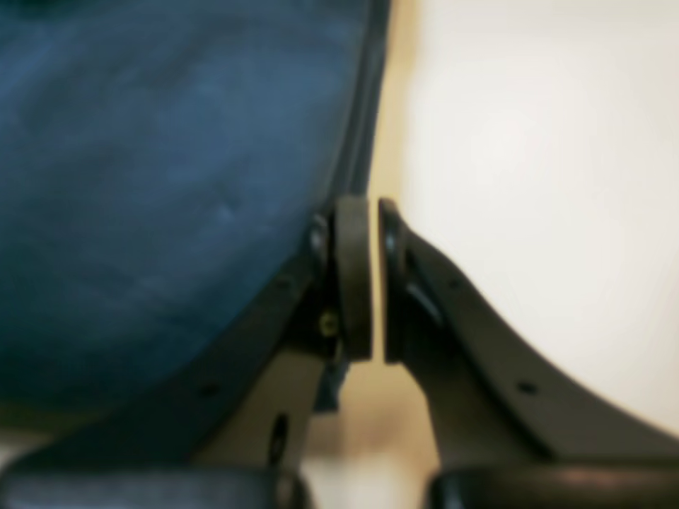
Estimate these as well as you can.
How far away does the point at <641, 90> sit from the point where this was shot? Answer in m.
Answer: 0.164 meters.
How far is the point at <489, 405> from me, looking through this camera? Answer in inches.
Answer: 2.2 inches.
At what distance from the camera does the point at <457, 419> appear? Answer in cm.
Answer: 7.1 centimeters.
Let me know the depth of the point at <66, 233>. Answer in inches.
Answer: 5.6 inches.
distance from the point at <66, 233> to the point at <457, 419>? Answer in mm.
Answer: 142 millimeters.
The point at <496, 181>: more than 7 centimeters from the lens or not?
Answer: Yep.
